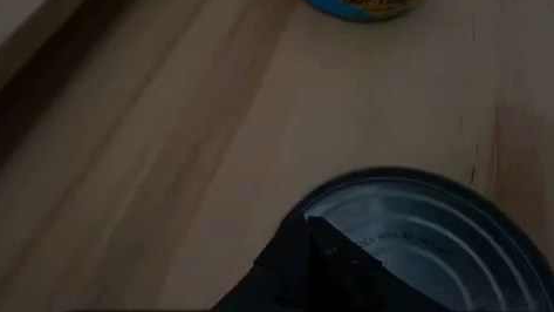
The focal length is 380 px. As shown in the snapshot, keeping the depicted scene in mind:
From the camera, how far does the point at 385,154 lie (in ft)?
0.534

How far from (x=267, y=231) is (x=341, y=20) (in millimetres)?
127

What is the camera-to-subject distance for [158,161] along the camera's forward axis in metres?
0.154

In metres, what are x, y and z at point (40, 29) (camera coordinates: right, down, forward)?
(-0.086, -0.045, 0.138)

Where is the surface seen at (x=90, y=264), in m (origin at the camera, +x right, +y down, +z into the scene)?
(-0.065, 0.038, 0.129)

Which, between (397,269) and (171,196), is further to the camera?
(171,196)

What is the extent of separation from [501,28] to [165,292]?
22.0cm

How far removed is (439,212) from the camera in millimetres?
125

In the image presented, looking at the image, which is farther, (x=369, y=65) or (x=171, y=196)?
(x=369, y=65)

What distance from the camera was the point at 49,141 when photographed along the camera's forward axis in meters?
0.156

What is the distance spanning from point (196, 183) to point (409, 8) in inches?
5.86

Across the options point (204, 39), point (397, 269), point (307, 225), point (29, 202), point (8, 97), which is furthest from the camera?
point (204, 39)

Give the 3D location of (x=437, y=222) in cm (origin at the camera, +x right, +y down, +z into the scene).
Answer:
(5.3, 2.2, 12.4)

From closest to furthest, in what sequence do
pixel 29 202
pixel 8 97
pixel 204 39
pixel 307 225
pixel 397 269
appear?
pixel 307 225
pixel 397 269
pixel 29 202
pixel 8 97
pixel 204 39

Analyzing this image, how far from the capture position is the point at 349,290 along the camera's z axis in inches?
2.55

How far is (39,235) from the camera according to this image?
0.442ft

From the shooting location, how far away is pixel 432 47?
201 mm

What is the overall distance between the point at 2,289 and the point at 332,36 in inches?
7.00

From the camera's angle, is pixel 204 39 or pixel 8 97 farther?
pixel 204 39

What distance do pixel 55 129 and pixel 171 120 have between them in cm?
4.8

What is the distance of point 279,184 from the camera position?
152 millimetres

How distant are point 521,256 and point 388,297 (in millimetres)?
80

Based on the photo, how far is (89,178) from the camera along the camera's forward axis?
148 millimetres
